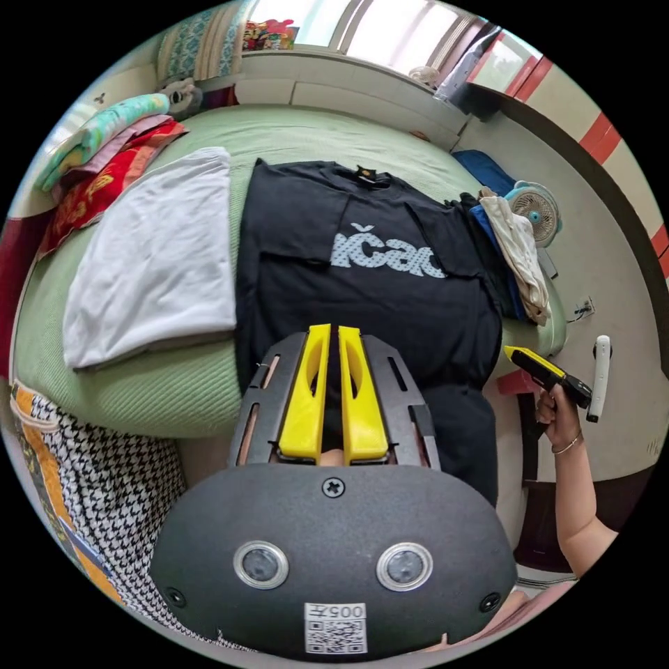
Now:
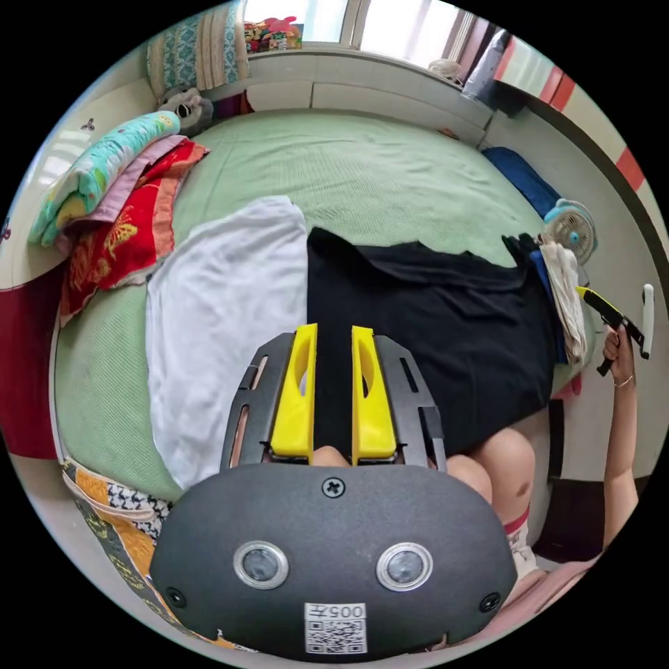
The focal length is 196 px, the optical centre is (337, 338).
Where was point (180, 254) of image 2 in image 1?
[132, 187]
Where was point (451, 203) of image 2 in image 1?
[390, 171]
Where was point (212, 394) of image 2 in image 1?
[113, 277]
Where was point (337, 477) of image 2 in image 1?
on the gripper
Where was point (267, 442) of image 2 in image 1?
on the gripper
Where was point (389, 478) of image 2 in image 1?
on the gripper
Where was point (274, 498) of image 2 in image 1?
on the gripper
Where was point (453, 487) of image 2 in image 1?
on the gripper
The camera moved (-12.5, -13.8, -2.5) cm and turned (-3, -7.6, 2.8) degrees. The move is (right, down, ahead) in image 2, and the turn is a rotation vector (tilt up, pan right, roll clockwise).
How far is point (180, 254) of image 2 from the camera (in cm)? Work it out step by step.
In image 1: (132, 187)
Lens distortion: too large to triangulate
Depth by eye ≈ 21.3 cm
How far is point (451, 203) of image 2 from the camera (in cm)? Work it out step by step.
In image 1: (390, 171)
Lens distortion: too large to triangulate
Depth by eye ≈ 39.6 cm
